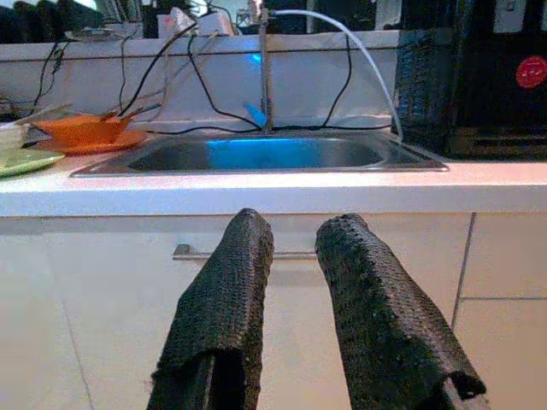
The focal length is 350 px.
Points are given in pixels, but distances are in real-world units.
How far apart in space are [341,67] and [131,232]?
0.662 meters

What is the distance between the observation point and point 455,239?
430 millimetres

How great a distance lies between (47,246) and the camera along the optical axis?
0.454 metres

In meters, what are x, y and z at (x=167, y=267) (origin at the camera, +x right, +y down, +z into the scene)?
(-0.138, 0.089, 0.454)

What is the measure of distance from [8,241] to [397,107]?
28.69 inches

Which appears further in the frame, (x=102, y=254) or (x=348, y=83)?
(x=348, y=83)

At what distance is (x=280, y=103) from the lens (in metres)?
0.893

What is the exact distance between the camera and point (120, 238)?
443mm

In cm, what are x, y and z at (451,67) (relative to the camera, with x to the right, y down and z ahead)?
(26.6, -19.6, 50.2)

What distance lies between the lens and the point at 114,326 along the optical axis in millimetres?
494

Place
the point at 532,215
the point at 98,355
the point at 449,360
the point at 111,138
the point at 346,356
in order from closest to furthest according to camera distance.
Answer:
1. the point at 449,360
2. the point at 346,356
3. the point at 532,215
4. the point at 98,355
5. the point at 111,138

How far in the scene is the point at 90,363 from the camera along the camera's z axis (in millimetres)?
519

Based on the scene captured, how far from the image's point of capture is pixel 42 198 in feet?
1.375

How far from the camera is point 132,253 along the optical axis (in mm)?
450

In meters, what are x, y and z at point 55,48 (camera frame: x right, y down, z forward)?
(-0.533, -0.377, 0.847)

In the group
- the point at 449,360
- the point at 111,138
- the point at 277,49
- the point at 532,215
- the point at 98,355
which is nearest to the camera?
the point at 449,360

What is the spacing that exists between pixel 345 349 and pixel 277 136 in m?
0.762

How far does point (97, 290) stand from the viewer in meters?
0.474

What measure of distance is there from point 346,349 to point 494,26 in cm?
58.1

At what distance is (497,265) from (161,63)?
0.822 meters

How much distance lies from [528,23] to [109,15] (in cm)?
93.9

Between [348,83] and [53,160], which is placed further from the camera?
[348,83]

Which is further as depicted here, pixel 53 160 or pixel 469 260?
pixel 53 160
